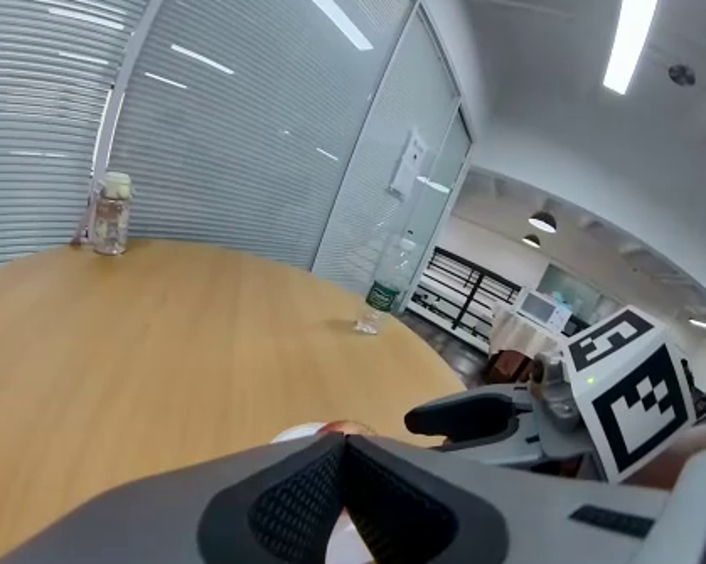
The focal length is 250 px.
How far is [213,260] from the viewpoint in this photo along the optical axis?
0.650 m

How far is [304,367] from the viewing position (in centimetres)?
36.8

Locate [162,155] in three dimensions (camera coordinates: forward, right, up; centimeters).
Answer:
(64.5, -57.7, 40.8)

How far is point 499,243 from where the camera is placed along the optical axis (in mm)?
4598

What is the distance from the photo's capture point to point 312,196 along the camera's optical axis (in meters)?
1.246

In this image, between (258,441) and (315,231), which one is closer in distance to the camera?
(258,441)

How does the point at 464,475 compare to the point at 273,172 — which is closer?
the point at 464,475

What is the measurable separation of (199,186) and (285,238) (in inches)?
19.52

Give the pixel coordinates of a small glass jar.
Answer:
(110, 214)

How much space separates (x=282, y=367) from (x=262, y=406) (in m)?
0.086

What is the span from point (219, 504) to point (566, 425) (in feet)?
0.566

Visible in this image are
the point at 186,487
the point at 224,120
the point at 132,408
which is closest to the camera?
the point at 186,487

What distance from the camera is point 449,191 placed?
2.881 m

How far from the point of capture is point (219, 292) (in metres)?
0.496

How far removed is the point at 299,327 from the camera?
479 mm

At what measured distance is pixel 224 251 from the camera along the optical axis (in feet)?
2.474

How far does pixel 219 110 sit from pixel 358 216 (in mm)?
1043

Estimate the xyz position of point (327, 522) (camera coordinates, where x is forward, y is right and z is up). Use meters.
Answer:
(0.072, -0.009, -0.092)
